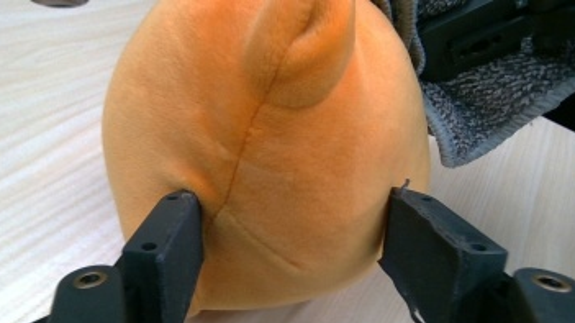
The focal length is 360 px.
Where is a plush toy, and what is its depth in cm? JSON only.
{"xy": [269, 156], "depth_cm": 8.1}
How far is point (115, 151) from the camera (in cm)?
9.8
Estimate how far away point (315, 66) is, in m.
0.070
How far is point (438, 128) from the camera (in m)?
0.136
